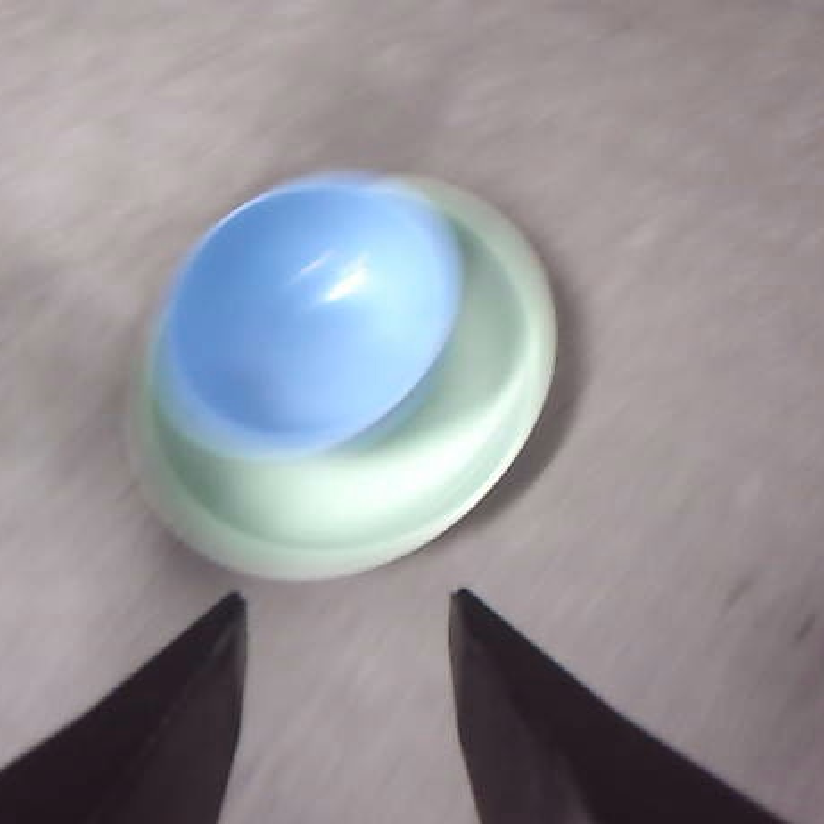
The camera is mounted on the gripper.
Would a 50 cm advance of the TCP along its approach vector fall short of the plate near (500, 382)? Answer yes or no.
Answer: No
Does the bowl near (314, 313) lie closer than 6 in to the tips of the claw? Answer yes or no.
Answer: No
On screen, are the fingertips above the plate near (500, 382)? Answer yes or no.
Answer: No
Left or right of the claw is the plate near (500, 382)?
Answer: Right
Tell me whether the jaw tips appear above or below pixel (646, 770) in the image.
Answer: Above
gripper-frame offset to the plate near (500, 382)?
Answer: 7.0 cm to the right / 4.0 cm down / 23.9 cm forward
